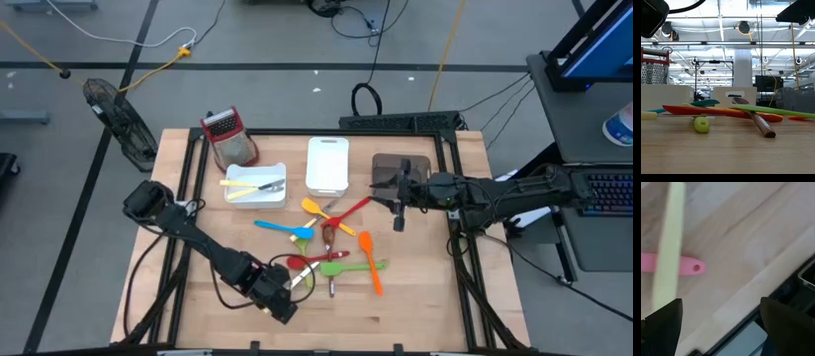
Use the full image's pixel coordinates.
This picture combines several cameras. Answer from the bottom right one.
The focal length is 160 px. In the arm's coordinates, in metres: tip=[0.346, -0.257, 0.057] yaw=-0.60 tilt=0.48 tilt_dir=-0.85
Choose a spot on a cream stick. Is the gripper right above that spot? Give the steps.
Cream stick: pixel (668, 242)
Where the gripper would land: (691, 273)
Gap right in the picture ~ -0.019 m
Gap up in the picture ~ 0.032 m
Picture right, in the arm's axes = (cos(yaw), sin(yaw)) = (cos(-0.60), sin(-0.60)) = (0.825, -0.565)
Picture up, in the arm's axes = (-sin(yaw), cos(yaw)) = (0.565, 0.825)
Move = gap right * picture right + gap up * picture up = -0.019 * (0.825, -0.565) + 0.032 * (0.565, 0.825) = (0.002, 0.037) m
New position = tip + move = (0.346, -0.257) + (0.002, 0.037) = (0.348, -0.220) m
Length of the move = sqrt(0.002**2 + 0.037**2) = 0.037 m
Lined up (within 0.02 m)? 0.037 >= 0.02, so no
